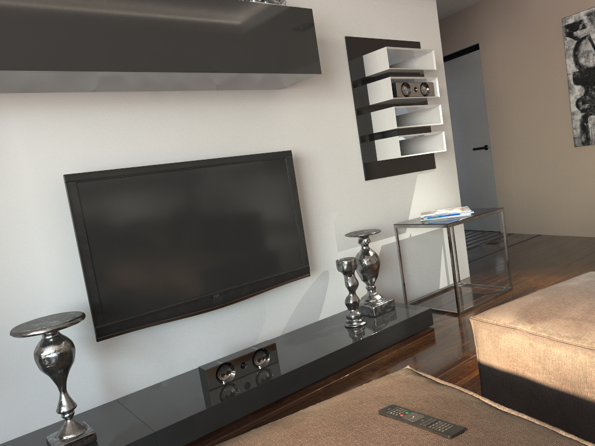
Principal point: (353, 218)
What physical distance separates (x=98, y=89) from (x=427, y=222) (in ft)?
6.35

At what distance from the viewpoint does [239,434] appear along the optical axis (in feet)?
6.62

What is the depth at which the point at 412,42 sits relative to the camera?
11.7 ft

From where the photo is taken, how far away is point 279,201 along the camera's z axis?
106 inches

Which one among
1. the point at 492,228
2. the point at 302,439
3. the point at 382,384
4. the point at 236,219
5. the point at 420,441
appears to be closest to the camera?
the point at 420,441

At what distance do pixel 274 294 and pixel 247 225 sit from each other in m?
0.47

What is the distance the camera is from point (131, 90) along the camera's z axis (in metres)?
2.31

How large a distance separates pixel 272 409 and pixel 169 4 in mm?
1733

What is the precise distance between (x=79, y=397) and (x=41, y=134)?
43.9 inches

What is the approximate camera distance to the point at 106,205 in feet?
6.98

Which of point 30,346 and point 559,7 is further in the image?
point 559,7

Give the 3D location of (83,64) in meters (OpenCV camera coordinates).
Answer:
(-0.98, -0.56, 1.85)

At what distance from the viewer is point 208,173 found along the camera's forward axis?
2.43 m

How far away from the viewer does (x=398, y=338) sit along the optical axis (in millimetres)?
2756

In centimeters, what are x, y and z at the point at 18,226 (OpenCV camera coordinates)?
(-134, 3, 204)

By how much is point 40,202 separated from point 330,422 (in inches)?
64.2

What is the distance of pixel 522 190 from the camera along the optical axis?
538cm

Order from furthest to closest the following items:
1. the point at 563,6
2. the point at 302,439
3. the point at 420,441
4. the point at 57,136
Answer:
the point at 563,6
the point at 57,136
the point at 302,439
the point at 420,441

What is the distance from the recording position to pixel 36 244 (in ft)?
6.82

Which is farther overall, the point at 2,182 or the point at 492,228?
the point at 492,228

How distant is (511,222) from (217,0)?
4.20 metres

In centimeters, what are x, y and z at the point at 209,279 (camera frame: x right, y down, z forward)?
(-68, 29, 242)

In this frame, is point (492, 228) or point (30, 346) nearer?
point (30, 346)
